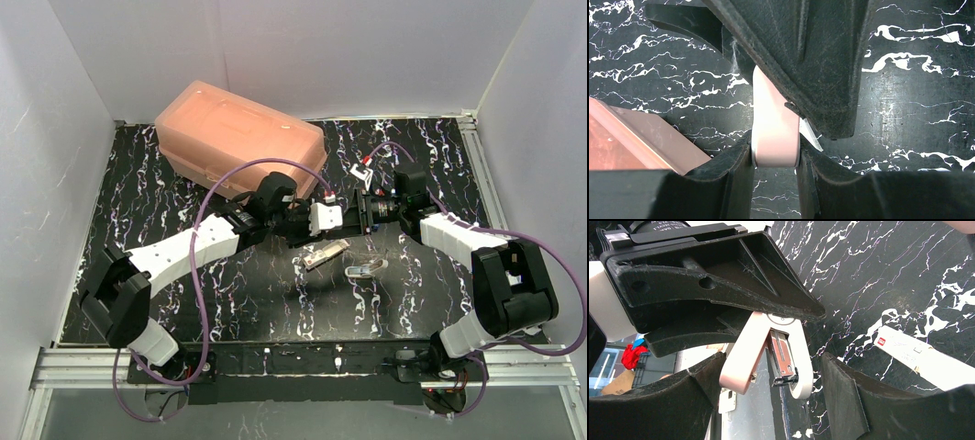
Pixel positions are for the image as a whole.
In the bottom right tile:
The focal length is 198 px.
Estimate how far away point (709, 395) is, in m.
0.11
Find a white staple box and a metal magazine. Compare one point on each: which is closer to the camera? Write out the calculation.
White staple box: at (921, 356), depth ~ 19.3 cm
Metal magazine: at (782, 356), depth ~ 12.0 cm
Compare the depths: 12.0 < 19.3
Closer: metal magazine
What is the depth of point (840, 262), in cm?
35.0
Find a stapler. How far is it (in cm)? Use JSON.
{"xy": [746, 353], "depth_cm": 11.5}
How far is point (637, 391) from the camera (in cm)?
7.7
